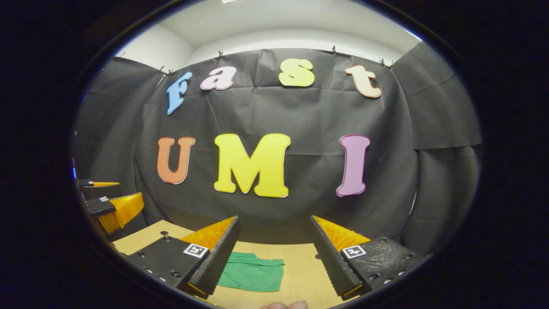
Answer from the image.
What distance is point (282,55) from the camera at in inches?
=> 25.9 in or so.
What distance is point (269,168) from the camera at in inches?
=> 22.5 in or so.
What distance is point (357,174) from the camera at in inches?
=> 20.4 in or so.
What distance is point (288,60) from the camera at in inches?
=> 25.6 in or so.
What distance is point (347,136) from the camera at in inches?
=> 20.8 in or so.
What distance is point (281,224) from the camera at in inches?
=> 22.4 in or so.
